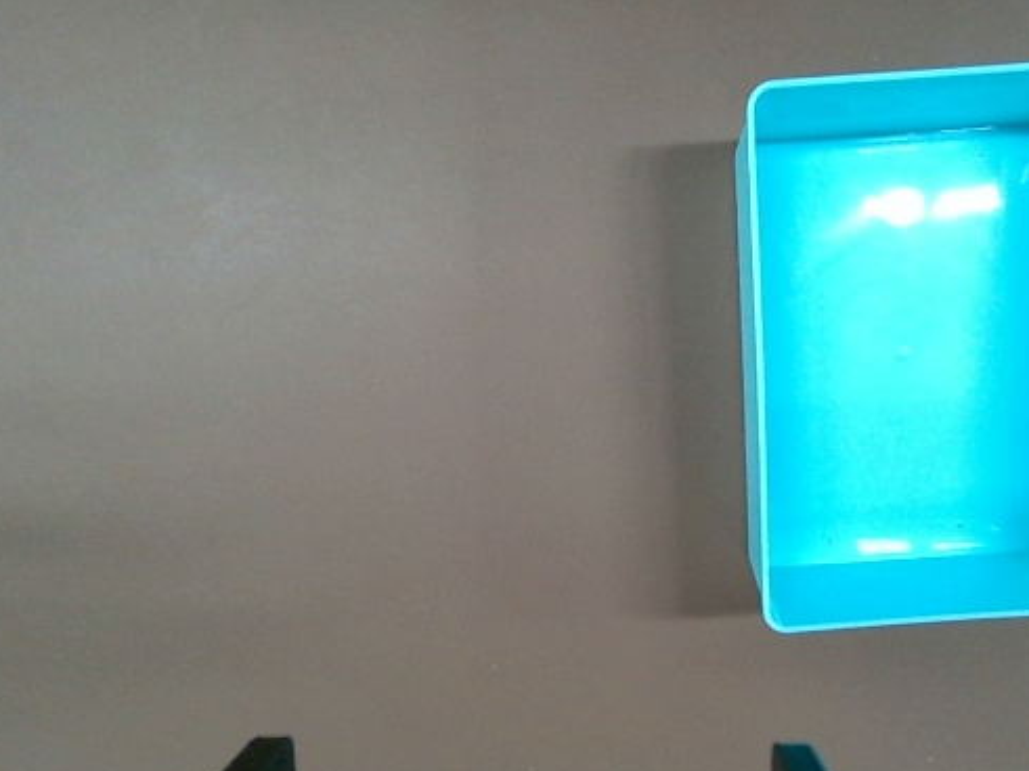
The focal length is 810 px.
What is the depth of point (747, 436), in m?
0.58
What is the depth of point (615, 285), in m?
0.56
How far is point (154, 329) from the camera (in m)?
0.57
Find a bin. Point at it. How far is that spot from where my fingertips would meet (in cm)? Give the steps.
Where the fingertips would meet: pixel (540, 761), depth: about 16.4 cm
Bin: pixel (757, 380), depth: about 51.3 cm
Forward = object depth - fingertip depth = 51.3 - 16.4 = 34.9 cm
Right of the fingertips: about 11.4 cm
Down from the fingertips: about -11.4 cm
Distance = sqrt(forward^2 + right^2 + down^2) = sqrt(34.9^2 + 11.4^2 + (-11.4)^2) = 38.4 cm
